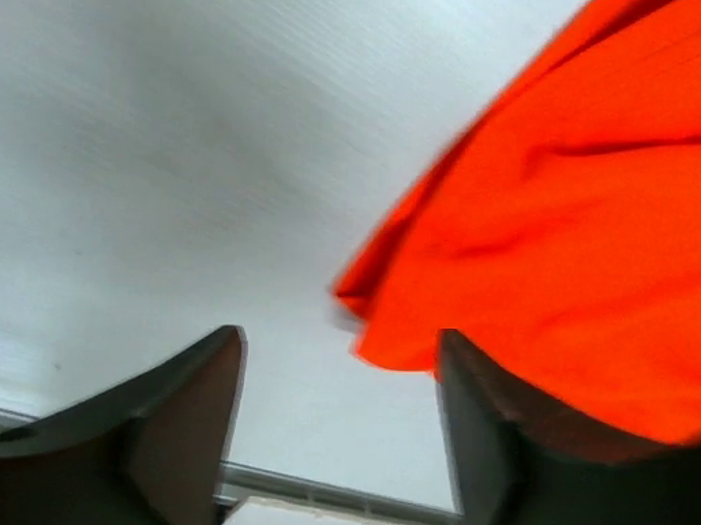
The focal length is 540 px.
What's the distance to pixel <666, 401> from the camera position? 12.4 inches
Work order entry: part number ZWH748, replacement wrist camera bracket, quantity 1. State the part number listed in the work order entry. The part number listed is ZWH748.
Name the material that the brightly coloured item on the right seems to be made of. Soft woven cloth
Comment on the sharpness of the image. The image is rather soft, and the gripper fingers look blurry.
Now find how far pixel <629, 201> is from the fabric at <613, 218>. 0.4 inches
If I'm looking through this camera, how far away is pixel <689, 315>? 10.8 inches
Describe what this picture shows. A bright orange-red cloth lies folded on a pale grey surface, with two dark gripper fingers reaching in from the bottom edge.
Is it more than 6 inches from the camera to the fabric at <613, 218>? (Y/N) Y
